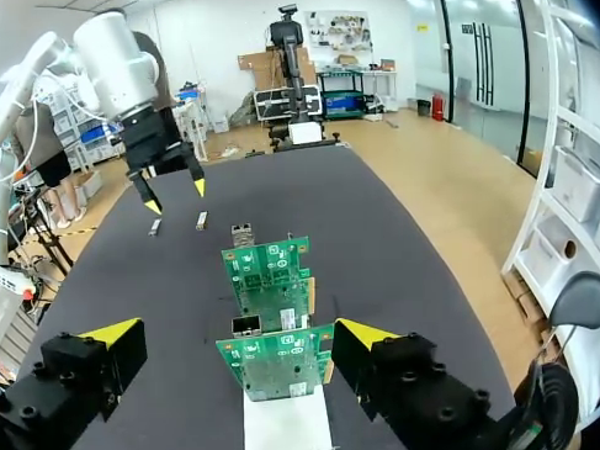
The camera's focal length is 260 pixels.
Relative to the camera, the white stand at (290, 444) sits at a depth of 6.9 in.
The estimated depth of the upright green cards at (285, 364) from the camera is 5.9 in.
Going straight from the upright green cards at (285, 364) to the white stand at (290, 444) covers 4.5 in.
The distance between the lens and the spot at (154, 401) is 8.0 in.
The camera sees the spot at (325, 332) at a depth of 5.2 in.
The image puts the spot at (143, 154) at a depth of 12.7 in.
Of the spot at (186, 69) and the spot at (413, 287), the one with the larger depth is the spot at (186, 69).
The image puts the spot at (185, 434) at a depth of 7.0 in.
